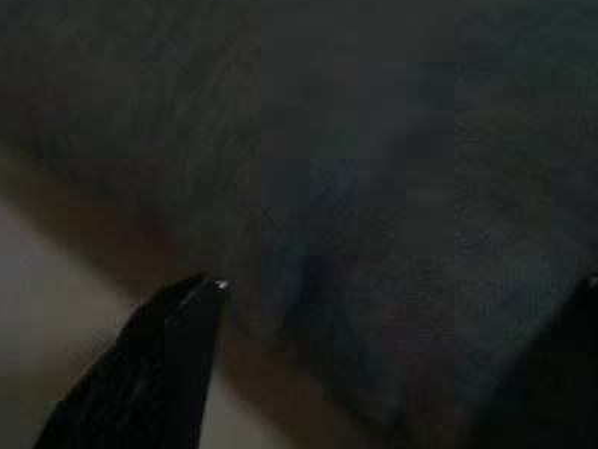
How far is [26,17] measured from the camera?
164mm

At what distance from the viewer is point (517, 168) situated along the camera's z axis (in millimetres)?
106

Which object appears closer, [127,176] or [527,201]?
[527,201]

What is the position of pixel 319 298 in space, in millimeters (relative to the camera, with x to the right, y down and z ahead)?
(4, 14, 115)

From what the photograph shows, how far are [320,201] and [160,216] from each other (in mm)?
39

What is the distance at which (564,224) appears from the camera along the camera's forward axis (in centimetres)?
10.2

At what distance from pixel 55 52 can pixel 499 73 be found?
0.107 metres

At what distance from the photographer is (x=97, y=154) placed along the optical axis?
6.09 inches

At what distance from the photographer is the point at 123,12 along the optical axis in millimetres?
152

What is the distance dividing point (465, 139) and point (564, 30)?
0.089ft

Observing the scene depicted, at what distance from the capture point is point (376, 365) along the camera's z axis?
110 millimetres

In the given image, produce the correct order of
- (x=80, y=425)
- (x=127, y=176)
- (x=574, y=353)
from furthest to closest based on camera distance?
(x=127, y=176)
(x=574, y=353)
(x=80, y=425)

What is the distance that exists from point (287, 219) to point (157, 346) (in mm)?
40

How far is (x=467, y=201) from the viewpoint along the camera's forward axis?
0.351 ft

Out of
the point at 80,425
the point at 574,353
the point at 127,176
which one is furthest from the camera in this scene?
the point at 127,176

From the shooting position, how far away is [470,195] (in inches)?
4.21

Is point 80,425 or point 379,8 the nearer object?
point 80,425

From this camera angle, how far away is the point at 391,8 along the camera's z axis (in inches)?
4.88

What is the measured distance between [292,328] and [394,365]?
2.1cm

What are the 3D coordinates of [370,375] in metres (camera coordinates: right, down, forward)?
(0.013, 0.027, 0.111)

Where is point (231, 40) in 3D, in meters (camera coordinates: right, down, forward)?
(-0.014, -0.038, 0.131)
